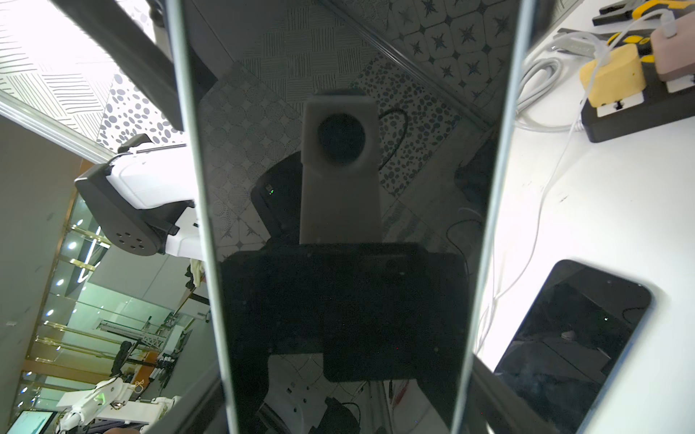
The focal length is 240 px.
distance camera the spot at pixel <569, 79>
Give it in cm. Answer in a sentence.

From where the picture was taken, the spot at pixel <569, 79> is about 37.7 cm away.

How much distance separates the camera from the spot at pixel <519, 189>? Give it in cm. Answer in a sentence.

The camera sees the spot at pixel <519, 189> at a depth of 35.3 cm.

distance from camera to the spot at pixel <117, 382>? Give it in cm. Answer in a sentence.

In this image, the depth of the spot at pixel <117, 382> is roughly 65.2 cm.

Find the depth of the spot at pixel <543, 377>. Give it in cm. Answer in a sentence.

The z-distance from the camera to the spot at pixel <543, 377> is 23.5 cm.

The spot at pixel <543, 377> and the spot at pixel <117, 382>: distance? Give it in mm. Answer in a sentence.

The segment joining the spot at pixel <543, 377> and the spot at pixel <117, 382> has a length of 947 mm.

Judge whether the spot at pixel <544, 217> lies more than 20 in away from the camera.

no

